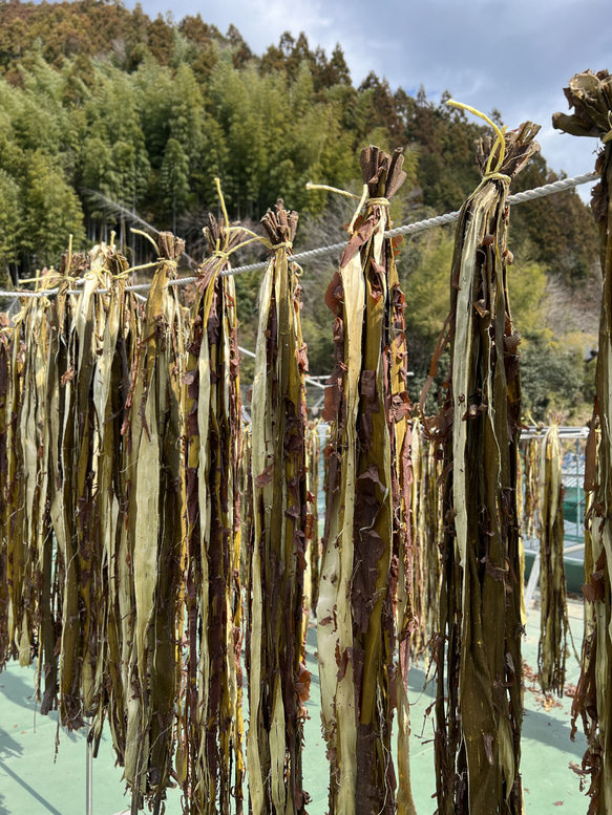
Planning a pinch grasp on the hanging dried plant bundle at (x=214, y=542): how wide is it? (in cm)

8.1 centimetres.

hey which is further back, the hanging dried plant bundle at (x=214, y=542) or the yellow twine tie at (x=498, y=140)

The hanging dried plant bundle.

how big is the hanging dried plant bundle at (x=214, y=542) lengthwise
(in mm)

950 millimetres.

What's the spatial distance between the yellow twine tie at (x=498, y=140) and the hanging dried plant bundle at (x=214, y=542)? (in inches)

29.2 inches.

